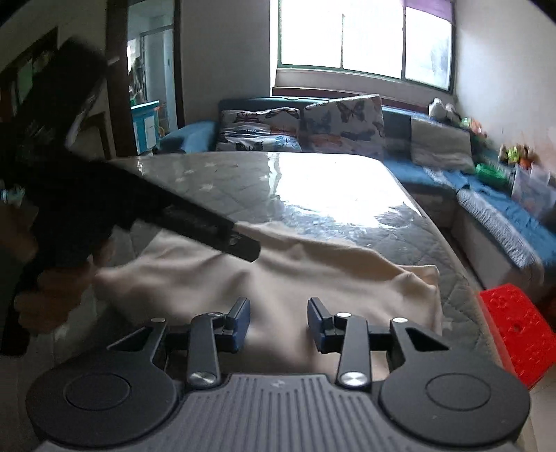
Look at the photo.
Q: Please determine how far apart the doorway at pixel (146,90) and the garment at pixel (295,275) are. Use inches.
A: 175.5
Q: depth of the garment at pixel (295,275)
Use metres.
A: 0.213
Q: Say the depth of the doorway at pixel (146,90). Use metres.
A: 3.201
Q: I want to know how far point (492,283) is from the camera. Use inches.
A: 38.3
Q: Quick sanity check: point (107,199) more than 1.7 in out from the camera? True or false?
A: True.
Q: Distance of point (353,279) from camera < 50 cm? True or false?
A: True.
